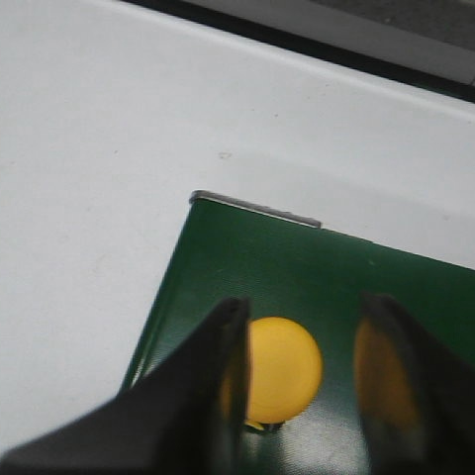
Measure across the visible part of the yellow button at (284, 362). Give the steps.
True size ~ 3.9 cm
Endpoints: (283, 422), (286, 318)
Size in pixels = sqrt((286 - 283)**2 + (422 - 318)**2) = 104 px
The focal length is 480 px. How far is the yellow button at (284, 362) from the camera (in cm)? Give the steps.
Distance = focal length * true size / size in pixels = 480 * 3.9 / 104 = 18.0 cm
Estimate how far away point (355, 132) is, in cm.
39.4
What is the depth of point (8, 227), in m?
0.330
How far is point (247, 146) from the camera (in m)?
0.375
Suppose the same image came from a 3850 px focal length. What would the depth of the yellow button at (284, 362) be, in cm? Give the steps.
Distance = focal length * true size / size in pixels = 3850 * 3.9 / 104 = 144.4 cm
